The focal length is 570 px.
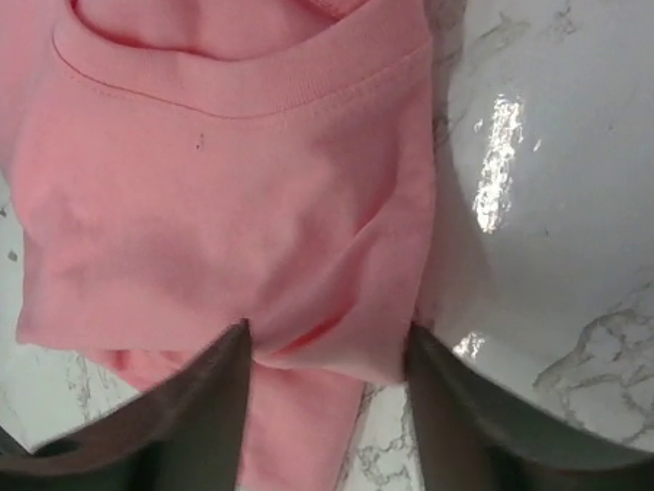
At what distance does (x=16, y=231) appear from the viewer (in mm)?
315

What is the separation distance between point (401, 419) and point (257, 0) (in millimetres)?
127

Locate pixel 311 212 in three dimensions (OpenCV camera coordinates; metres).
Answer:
(-0.004, -0.008, 0.147)

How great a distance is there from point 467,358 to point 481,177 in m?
0.051

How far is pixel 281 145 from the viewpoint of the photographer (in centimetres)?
14.5

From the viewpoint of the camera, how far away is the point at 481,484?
0.074m

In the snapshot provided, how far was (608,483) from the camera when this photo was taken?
42 millimetres

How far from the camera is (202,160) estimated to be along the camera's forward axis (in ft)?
0.533

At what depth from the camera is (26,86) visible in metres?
0.213

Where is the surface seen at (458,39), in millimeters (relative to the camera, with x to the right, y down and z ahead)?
(33, -52, 144)

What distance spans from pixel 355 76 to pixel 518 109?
0.041 meters

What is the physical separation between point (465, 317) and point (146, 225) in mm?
104

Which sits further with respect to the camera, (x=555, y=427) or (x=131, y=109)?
(x=131, y=109)

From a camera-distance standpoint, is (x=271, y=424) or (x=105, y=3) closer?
(x=105, y=3)

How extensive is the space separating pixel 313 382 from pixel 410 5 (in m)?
0.113

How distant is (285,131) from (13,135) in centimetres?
14.1

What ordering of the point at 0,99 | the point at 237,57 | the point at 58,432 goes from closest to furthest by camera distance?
the point at 237,57, the point at 0,99, the point at 58,432

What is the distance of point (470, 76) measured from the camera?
14.4 centimetres

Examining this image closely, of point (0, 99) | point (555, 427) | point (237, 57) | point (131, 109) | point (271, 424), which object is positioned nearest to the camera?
point (555, 427)

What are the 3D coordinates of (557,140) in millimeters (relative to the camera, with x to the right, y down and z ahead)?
(55, -25, 134)

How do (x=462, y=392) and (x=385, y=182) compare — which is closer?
(x=462, y=392)

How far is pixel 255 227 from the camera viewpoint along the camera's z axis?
0.514 ft

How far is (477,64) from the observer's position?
0.467 feet
